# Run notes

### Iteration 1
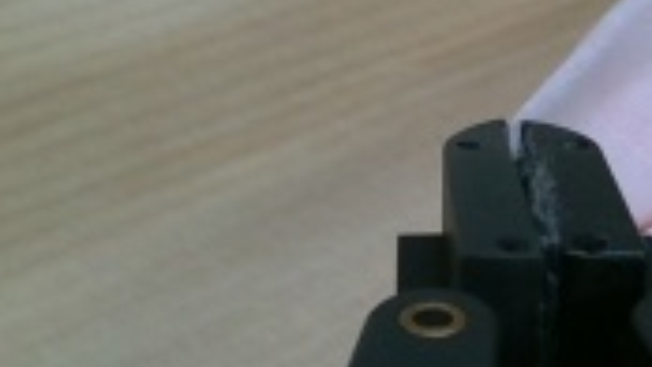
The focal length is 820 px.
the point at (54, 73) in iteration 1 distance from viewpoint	14.9 cm

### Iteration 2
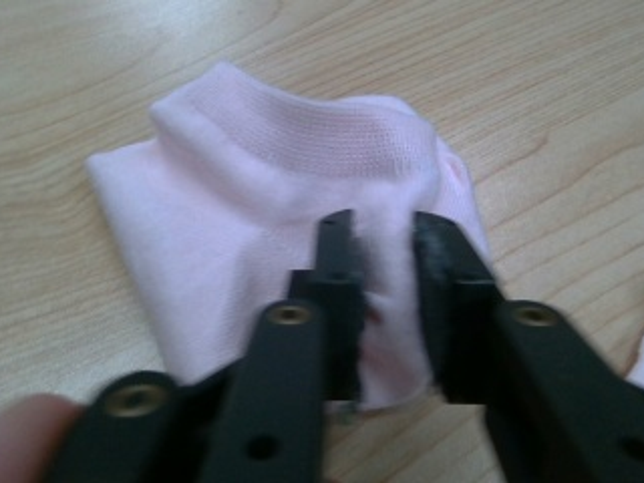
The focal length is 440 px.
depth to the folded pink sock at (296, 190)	10.4 cm
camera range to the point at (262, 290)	9.7 cm
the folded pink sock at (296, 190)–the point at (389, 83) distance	6.4 cm

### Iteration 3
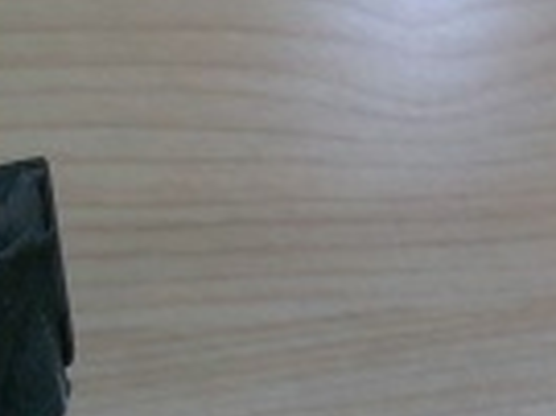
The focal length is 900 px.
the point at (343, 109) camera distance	17.3 cm
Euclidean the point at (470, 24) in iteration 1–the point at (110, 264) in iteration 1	8.3 cm
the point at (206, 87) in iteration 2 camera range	11.1 cm
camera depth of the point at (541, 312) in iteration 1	7.9 cm
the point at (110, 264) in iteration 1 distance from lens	13.2 cm
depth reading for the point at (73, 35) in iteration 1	15.4 cm
